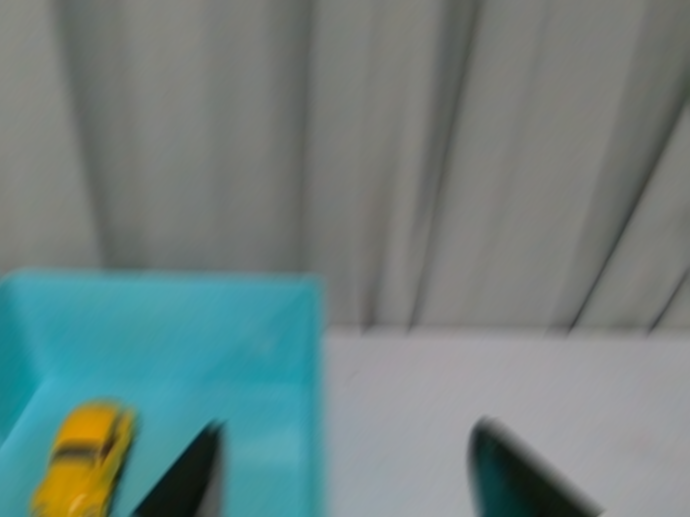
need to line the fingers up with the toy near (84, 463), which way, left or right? Left.
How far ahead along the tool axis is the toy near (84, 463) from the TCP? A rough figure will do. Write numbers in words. Twenty-one centimetres.
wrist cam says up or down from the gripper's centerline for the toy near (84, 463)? Down.
